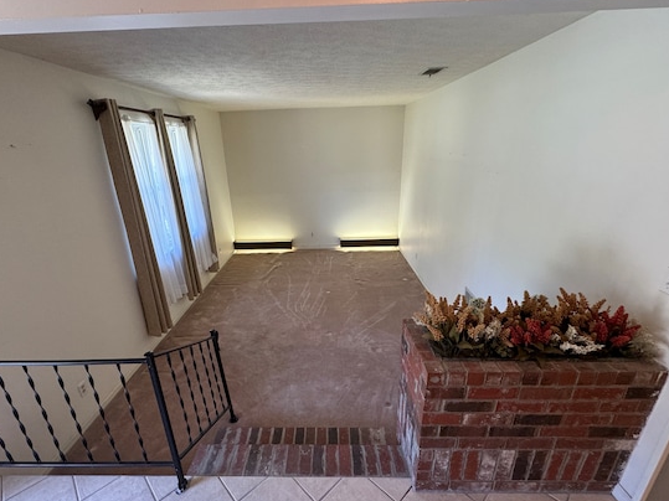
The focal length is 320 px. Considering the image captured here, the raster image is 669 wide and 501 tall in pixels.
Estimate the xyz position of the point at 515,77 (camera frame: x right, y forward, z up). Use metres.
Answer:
(1.33, 2.49, 1.27)

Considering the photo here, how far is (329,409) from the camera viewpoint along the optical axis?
106 inches

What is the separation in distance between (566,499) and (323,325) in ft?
9.07

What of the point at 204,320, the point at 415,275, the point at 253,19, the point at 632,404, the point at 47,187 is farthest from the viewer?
the point at 415,275

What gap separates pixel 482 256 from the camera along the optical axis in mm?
2977

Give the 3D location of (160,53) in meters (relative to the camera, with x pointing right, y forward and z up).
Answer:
(-1.15, 2.12, 1.29)

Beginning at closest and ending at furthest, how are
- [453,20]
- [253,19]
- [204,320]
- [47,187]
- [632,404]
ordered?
[253,19], [632,404], [453,20], [47,187], [204,320]

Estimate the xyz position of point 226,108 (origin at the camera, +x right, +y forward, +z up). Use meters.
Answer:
(-1.86, 5.50, 2.41)

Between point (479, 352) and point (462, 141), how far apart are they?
8.95 feet

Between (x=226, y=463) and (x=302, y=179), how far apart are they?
5.25 meters

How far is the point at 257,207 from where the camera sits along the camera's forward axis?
651cm

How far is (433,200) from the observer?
4.40 meters

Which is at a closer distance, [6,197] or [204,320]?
[6,197]

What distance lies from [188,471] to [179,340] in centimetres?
196

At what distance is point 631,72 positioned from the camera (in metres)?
1.54

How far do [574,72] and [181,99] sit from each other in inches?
174

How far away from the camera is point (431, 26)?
1839 mm

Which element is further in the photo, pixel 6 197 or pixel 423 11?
pixel 6 197

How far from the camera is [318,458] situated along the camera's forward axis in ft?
5.61

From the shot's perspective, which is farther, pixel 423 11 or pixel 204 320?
pixel 204 320

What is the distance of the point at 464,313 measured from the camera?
1.38 metres

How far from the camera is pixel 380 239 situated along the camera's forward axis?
21.8ft

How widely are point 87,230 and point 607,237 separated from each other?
3409mm
